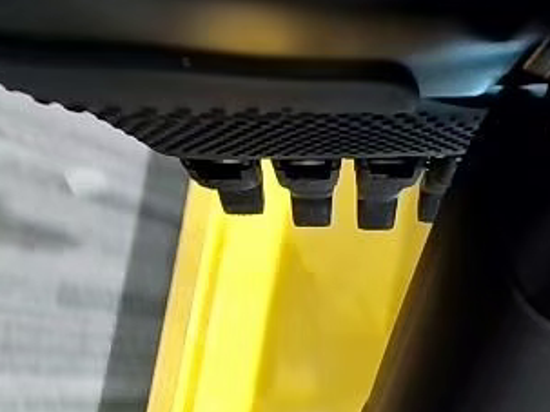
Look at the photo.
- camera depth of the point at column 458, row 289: 6 centimetres.
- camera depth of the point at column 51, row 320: 66 centimetres.
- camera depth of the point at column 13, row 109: 63 centimetres.
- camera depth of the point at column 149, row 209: 74 centimetres.
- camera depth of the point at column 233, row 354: 58 centimetres.
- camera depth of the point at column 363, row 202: 16 centimetres.
